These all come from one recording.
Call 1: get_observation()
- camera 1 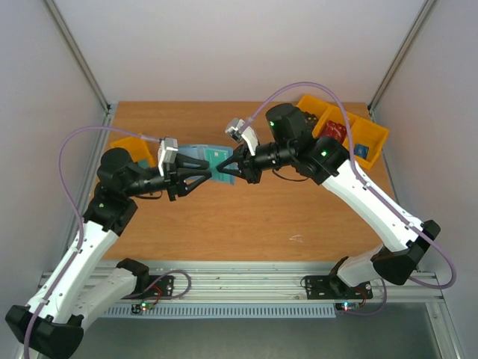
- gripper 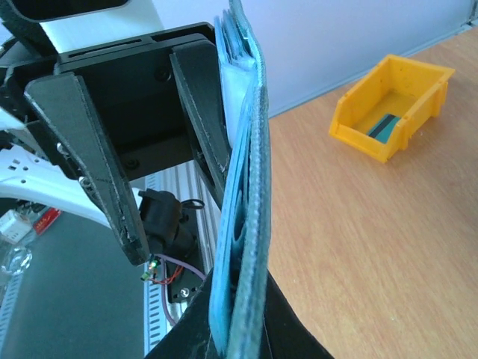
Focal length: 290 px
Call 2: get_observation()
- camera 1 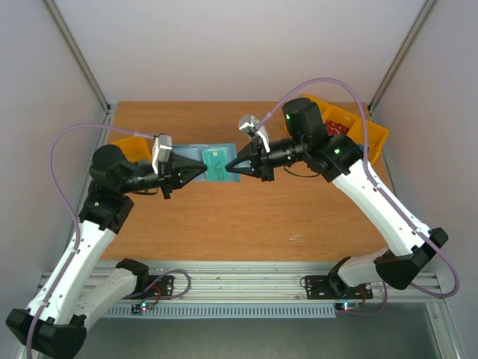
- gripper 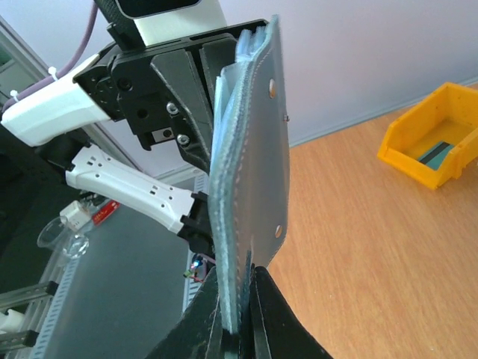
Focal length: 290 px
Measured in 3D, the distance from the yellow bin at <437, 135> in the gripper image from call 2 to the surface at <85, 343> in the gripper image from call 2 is 80.9 centimetres.
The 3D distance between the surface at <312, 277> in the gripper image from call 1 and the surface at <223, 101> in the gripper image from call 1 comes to 39.1 centimetres.
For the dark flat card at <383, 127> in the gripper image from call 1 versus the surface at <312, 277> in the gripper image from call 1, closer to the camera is the surface at <312, 277> in the gripper image from call 1.
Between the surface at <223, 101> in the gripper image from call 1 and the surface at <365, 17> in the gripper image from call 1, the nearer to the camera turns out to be the surface at <223, 101> in the gripper image from call 1.
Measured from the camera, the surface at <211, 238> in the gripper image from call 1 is 55.2 centimetres away.
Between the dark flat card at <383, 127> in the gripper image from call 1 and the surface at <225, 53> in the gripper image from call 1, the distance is 51.0 centimetres.
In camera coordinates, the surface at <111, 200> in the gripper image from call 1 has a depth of 9.5 centimetres.
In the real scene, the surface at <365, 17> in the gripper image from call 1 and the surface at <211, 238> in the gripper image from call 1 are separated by 55.9 centimetres, point to point.
